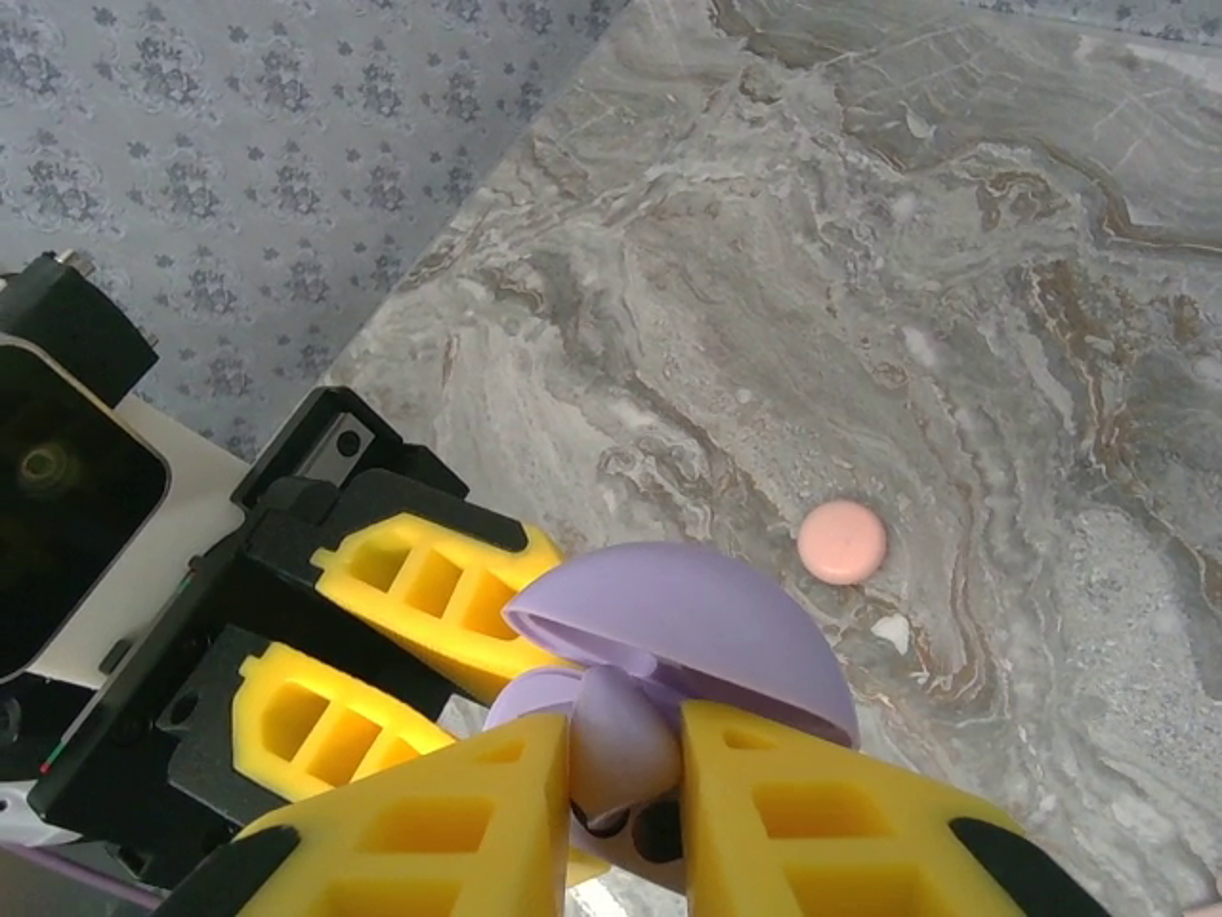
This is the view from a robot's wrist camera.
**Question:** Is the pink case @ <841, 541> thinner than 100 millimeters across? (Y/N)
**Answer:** Y

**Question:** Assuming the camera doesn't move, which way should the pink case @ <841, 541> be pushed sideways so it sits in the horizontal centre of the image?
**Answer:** left

